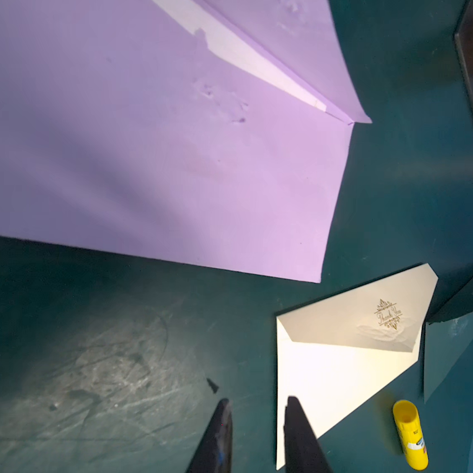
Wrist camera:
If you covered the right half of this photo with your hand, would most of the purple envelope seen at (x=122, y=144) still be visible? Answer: Yes
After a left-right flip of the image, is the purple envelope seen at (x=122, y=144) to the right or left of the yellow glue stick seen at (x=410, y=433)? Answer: Right
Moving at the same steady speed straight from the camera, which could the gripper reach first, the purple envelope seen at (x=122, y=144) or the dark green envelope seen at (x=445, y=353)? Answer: The purple envelope
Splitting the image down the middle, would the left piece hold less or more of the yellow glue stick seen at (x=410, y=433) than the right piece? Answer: Less
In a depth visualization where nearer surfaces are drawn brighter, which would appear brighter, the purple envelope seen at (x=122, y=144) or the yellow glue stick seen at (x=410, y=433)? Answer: The purple envelope
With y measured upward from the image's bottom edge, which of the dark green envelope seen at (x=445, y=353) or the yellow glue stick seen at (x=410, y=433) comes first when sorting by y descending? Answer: The dark green envelope
